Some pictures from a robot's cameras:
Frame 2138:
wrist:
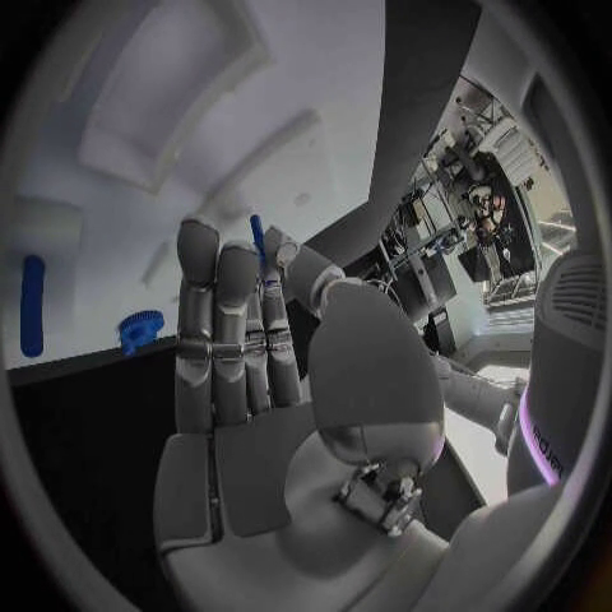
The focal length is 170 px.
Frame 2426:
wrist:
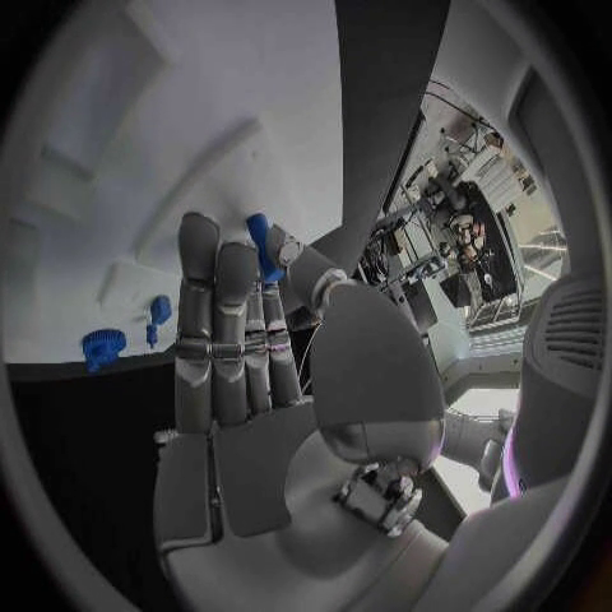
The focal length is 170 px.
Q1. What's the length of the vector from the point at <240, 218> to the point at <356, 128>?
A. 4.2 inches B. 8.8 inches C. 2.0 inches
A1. A

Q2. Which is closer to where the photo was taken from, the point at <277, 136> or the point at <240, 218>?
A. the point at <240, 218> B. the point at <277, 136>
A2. B

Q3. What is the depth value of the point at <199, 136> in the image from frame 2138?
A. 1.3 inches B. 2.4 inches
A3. B

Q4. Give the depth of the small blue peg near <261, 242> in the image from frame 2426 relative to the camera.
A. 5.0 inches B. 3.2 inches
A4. A

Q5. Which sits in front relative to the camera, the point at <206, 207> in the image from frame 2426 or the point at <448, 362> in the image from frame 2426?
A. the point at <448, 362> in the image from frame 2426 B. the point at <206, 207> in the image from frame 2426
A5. B

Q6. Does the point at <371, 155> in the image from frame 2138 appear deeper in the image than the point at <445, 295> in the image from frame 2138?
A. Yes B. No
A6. B

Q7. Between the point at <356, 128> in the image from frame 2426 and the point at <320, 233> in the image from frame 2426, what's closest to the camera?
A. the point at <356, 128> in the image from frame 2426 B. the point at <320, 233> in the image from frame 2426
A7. A

